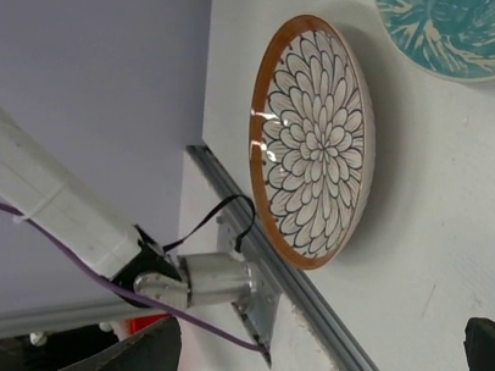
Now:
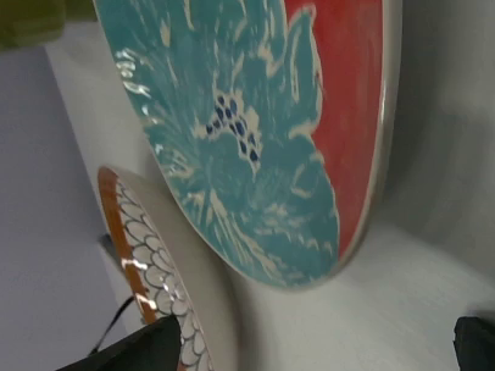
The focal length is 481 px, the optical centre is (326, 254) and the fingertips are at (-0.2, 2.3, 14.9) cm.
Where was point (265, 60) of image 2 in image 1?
out of view
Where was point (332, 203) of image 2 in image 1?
out of view
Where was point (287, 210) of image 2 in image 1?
out of view
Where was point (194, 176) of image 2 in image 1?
[411, 10]
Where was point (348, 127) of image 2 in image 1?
out of view
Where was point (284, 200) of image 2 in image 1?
out of view
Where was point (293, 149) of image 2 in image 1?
out of view
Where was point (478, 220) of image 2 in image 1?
out of view
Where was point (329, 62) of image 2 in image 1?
out of view
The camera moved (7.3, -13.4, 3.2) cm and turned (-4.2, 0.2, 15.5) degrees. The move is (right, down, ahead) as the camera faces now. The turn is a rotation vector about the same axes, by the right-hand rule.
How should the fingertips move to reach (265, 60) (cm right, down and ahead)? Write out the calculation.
In image 1: out of view, so can't triangulate
Depth by eye ≈ 16.8 cm
Right of the camera = (x - centre x) × depth / focal length = (265 - 326) × 16.8 / 481 = -2.1 cm
Down from the camera = (y - centre y) × depth / focal length = (60 - 254) × 16.8 / 481 = -6.8 cm
Offset = (right, down, depth) - fingertips = (-2.1, -6.8, 16.8) - (-0.2, 2.3, 14.9) = (-1.9, -9.1, 1.9) cm
Would closing now pinch that exact spot? no
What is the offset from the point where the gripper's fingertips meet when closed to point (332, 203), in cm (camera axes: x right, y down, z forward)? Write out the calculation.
In image 1: out of view, so can't triangulate
Depth by eye ≈ 15.6 cm
Right of the camera = (x - centre x) × depth / focal length = (332 - 326) × 15.6 / 481 = 0.2 cm
Down from the camera = (y - centre y) × depth / focal length = (203 - 254) × 15.6 / 481 = -1.7 cm
Offset = (right, down, depth) - fingertips = (0.2, -1.7, 15.6) - (-0.2, 2.3, 14.9) = (0.4, -4.0, 0.7) cm
Would closing now pinch that exact spot? no
